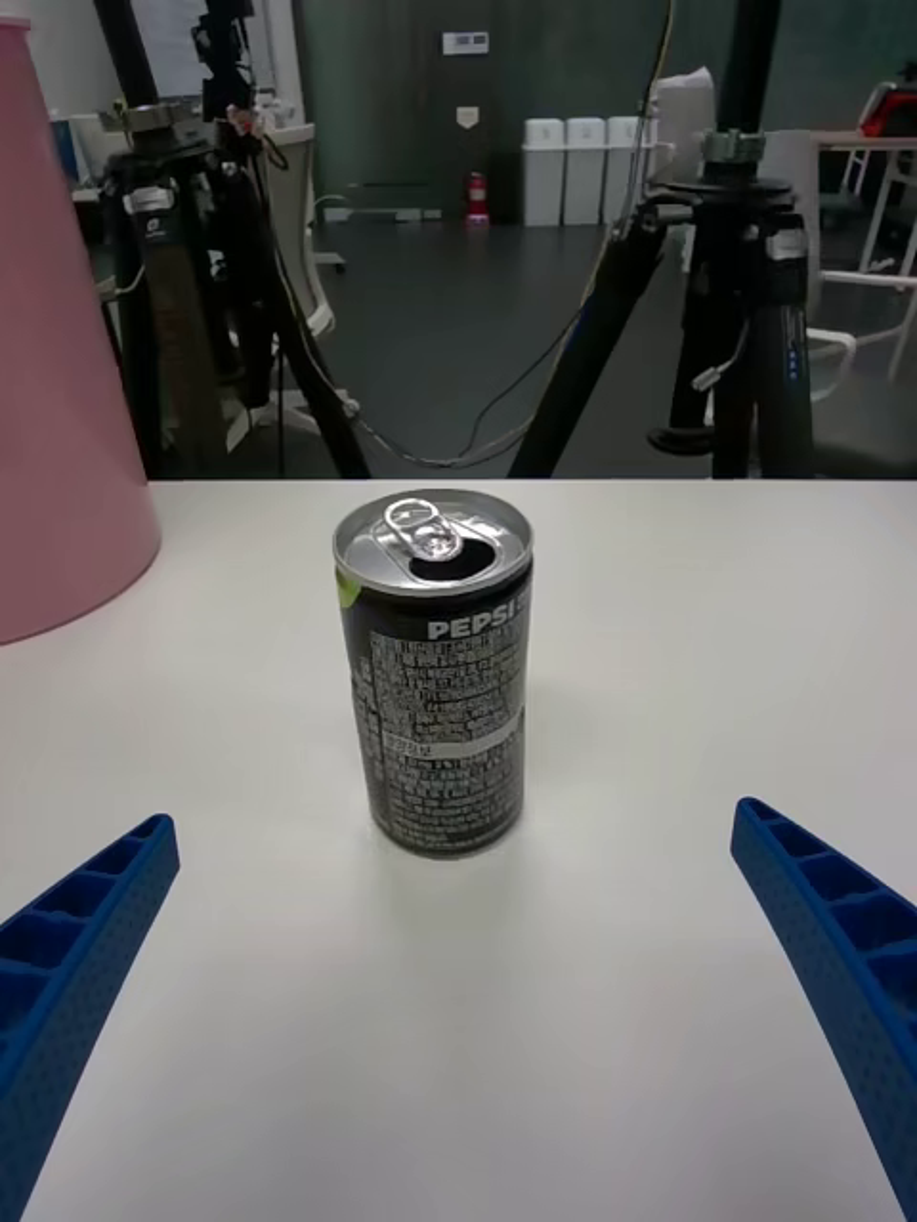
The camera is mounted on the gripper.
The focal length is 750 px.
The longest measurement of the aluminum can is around 114 mm.
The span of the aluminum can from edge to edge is 49 mm.
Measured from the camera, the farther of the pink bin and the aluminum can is the pink bin.
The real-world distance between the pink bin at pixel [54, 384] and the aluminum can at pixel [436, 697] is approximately 219 mm.
